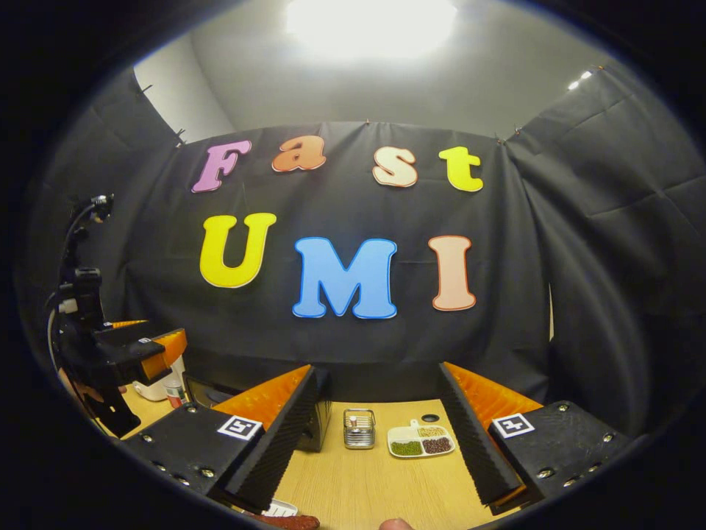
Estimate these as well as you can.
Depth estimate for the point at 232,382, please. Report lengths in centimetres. 68.7 cm
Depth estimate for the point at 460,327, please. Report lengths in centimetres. 70.1 cm
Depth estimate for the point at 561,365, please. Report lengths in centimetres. 51.8 cm
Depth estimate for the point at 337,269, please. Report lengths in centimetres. 76.9 cm
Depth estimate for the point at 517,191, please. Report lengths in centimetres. 78.9 cm
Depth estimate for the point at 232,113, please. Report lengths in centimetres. 186.7 cm
